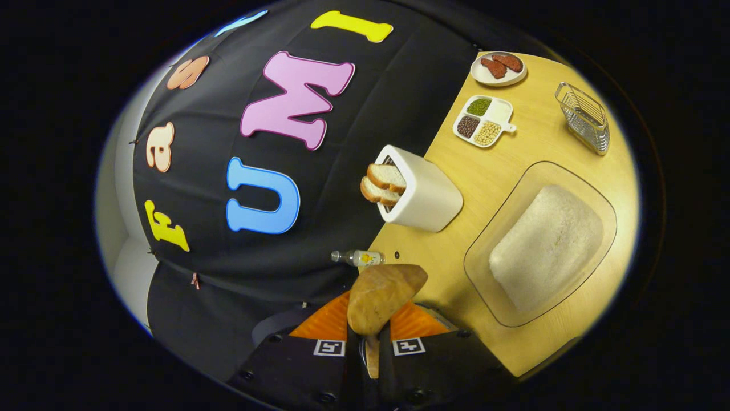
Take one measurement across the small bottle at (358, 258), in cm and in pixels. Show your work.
Real span ≈ 19.5 cm
Edges: (331, 258), (383, 258)
Span in pixels = 383 - 331 = 52 px
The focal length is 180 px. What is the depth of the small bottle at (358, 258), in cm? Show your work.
Distance = focal length * real span / span in pixels = 180 * 19.5 / 52 = 67.5 cm
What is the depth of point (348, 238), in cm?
78.1
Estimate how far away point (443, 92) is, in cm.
50.7
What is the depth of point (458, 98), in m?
0.429
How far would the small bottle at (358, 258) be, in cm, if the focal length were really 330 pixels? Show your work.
Distance = focal length * real span / span in pixels = 330 * 19.5 / 52 = 123.8 cm
